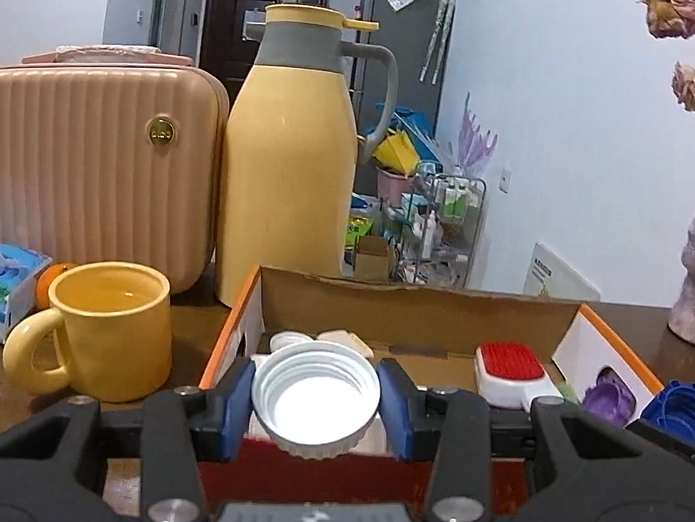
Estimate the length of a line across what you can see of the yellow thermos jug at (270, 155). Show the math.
True span: about 13.0 cm
Endpoints: (224, 145), (354, 174)
Span in the image = sqrt((354 - 224)^2 + (174 - 145)^2) = 133 px
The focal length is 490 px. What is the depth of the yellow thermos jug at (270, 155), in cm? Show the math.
Distance from the camera = focal length * true span / span in the image = 490 * 13.0 / 133 = 47.9 cm
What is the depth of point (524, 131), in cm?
168.1
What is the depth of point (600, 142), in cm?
117.3
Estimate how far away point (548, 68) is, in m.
1.492
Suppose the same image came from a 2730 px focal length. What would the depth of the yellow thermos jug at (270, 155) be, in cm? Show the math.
Distance from the camera = focal length * true span / span in the image = 2730 * 13.0 / 133 = 266.8 cm
